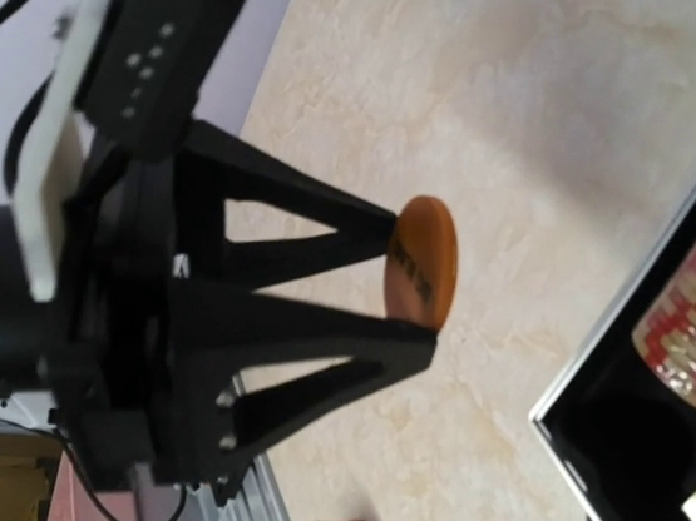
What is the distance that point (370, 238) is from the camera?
221 mm

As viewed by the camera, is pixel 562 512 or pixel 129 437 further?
pixel 562 512

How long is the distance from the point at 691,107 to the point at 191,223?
6.97 inches

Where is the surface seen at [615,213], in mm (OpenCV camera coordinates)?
(100, -18, 229)

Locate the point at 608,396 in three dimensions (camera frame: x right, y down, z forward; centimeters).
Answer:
(8.2, 4.3, 19.1)

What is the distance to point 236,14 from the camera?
4.62 inches

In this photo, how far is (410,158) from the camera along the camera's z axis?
1.166ft

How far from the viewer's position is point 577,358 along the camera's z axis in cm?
19.4

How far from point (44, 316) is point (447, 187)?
0.707 ft

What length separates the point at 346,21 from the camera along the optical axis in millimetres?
455

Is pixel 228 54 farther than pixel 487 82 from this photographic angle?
Yes

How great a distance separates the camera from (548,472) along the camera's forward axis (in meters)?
0.236

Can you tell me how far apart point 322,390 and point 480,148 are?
0.545 feet

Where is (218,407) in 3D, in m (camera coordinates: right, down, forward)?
(-0.034, 0.038, 0.162)

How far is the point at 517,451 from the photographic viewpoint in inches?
9.97

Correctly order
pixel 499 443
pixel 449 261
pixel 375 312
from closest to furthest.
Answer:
pixel 449 261
pixel 499 443
pixel 375 312

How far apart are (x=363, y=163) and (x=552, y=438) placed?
0.245 metres

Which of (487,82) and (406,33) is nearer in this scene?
(487,82)

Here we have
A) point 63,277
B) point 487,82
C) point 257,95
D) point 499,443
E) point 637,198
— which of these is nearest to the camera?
point 63,277

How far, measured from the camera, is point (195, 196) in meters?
0.201

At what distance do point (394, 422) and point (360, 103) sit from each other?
209 millimetres

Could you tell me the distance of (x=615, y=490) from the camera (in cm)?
17.7

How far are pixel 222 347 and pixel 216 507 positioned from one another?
44.4 centimetres
